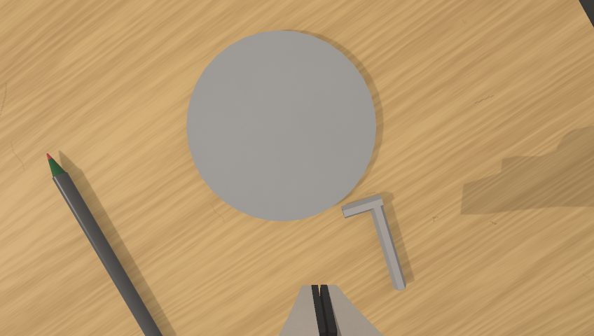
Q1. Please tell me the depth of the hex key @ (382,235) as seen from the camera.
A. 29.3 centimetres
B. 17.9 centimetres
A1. B. 17.9 centimetres

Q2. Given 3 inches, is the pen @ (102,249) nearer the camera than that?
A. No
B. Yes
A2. A. No

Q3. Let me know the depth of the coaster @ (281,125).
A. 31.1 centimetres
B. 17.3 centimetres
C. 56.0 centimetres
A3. B. 17.3 centimetres

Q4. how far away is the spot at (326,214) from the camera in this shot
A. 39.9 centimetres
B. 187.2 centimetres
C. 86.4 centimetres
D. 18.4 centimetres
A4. D. 18.4 centimetres

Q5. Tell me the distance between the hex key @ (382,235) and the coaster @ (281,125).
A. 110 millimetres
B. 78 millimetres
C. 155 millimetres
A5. B. 78 millimetres

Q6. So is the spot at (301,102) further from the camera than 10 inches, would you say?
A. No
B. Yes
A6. A. No

